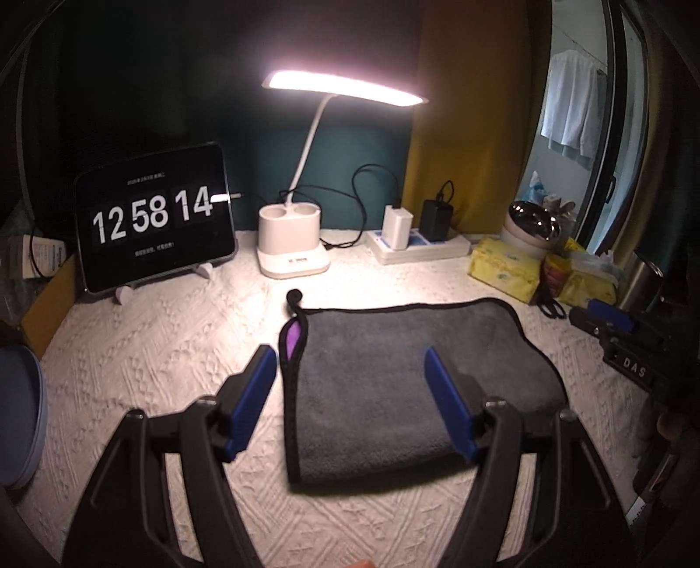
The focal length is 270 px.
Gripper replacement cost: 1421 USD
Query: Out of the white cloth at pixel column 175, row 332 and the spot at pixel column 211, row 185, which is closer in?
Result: the white cloth at pixel column 175, row 332
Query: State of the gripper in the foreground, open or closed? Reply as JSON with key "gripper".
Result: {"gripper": "open"}
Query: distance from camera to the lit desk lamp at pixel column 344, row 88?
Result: about 19.2 centimetres
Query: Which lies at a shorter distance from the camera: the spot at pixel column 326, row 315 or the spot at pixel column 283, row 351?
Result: the spot at pixel column 283, row 351
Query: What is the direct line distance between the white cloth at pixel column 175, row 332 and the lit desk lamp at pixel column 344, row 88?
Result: about 30.3 centimetres
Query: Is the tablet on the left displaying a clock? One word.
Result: Yes
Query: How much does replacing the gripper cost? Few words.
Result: 1421 USD
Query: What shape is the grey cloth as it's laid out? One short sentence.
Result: The grey cloth is roughly rectangular.
